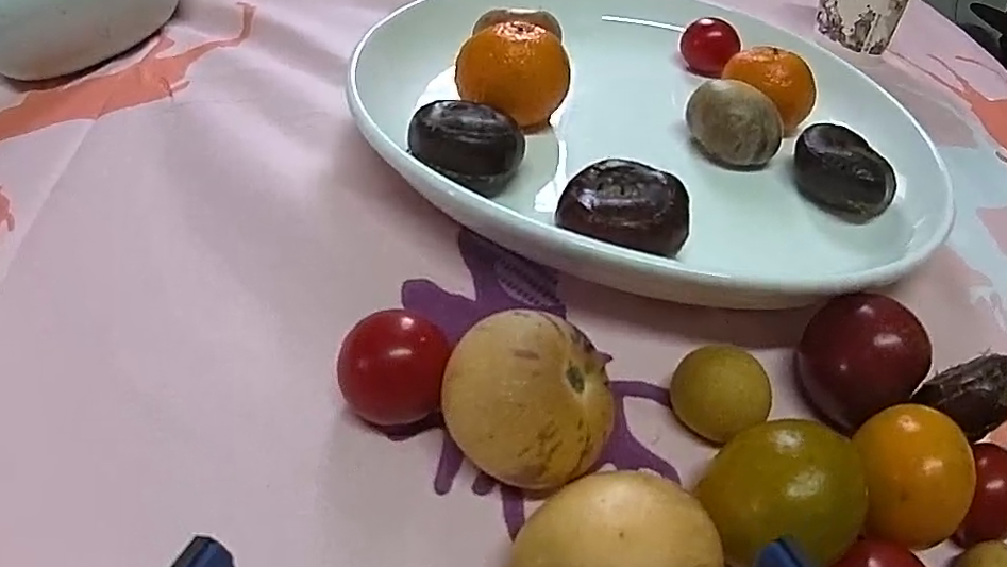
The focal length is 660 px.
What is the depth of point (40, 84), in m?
0.30
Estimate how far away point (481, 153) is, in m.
0.21
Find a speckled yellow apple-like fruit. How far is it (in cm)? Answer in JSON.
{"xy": [529, 399], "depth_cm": 13.8}
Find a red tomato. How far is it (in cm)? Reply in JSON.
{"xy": [392, 365], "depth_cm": 15.5}
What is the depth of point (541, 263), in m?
0.19
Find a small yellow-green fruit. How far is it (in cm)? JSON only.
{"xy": [721, 390], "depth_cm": 15.9}
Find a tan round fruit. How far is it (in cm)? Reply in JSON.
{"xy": [733, 122], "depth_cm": 23.4}
